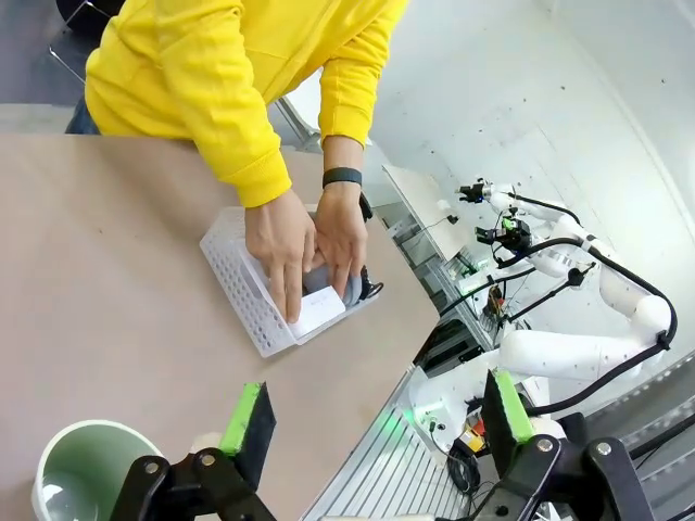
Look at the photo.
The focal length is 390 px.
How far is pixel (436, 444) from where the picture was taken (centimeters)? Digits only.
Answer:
95.5
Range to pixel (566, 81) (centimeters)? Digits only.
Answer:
274.8
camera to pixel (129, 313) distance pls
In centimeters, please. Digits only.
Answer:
40.1
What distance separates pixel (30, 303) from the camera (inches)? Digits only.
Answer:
12.0
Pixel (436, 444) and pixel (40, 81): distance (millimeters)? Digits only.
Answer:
2366
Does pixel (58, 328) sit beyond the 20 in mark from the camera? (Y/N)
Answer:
N
